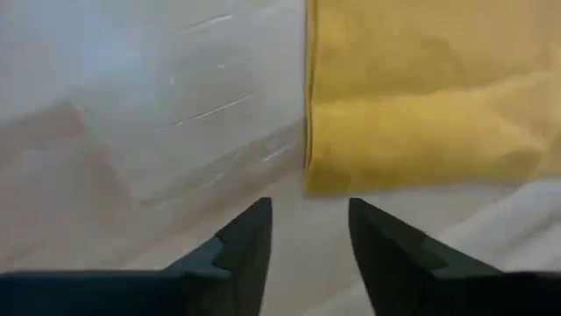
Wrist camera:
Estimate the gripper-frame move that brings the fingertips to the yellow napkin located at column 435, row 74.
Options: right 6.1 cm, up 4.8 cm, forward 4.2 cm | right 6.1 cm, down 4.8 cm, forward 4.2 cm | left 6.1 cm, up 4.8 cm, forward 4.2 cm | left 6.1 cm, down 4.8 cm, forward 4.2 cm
right 6.1 cm, up 4.8 cm, forward 4.2 cm
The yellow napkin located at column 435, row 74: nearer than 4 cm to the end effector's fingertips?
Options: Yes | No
No
